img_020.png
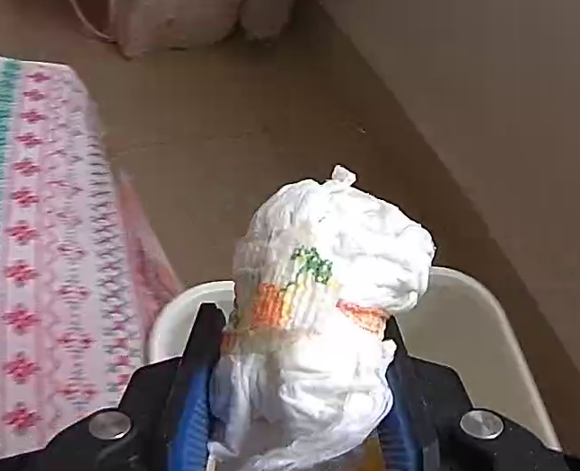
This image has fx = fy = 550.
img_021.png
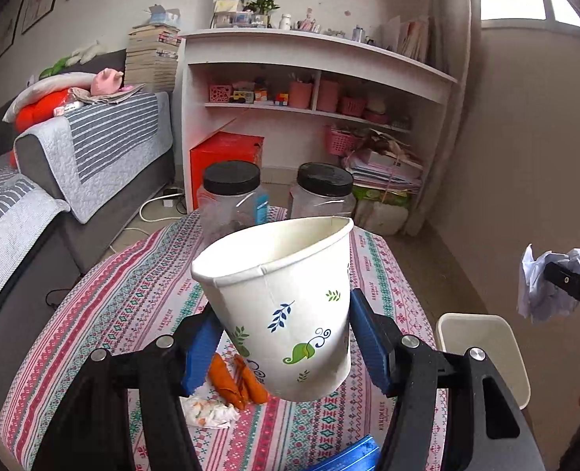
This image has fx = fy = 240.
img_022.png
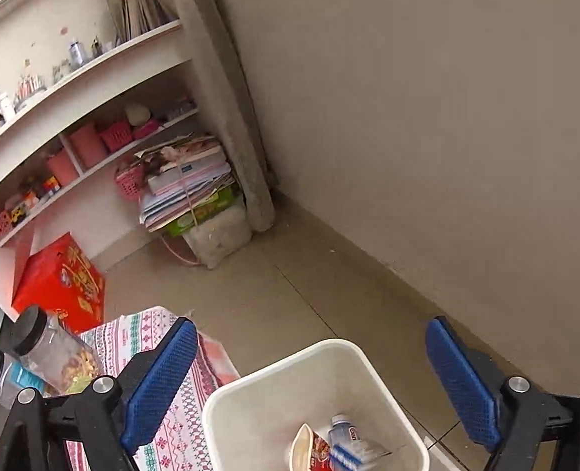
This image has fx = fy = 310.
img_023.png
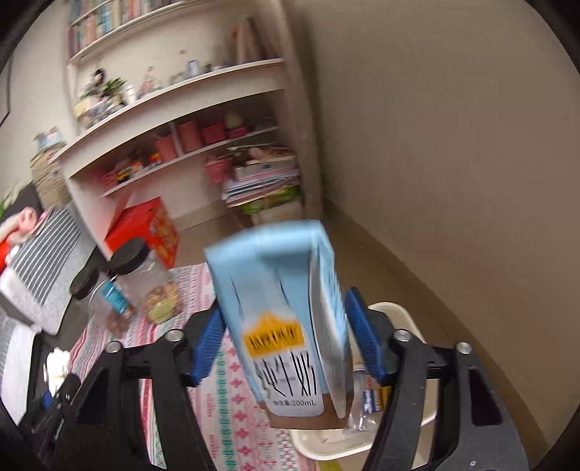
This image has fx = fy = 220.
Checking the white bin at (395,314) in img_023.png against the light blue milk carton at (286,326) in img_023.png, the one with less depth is the light blue milk carton.
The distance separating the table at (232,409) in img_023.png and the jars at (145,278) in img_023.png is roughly 27.3 cm.
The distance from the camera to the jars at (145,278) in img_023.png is 34.6 cm.
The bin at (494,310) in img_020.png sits 35.0 cm from the camera.
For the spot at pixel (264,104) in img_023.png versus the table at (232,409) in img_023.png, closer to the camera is the table at (232,409) in img_023.png.
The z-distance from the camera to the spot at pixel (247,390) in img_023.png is 27.2 cm.
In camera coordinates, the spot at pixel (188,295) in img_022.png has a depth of 95.2 cm.
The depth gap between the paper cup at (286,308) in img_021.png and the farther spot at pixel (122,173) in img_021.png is 62.5 cm.
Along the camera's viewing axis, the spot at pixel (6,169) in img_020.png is 33.7 cm out.
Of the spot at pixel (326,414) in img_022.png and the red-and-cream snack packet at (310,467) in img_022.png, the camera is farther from the spot at pixel (326,414) in img_022.png.
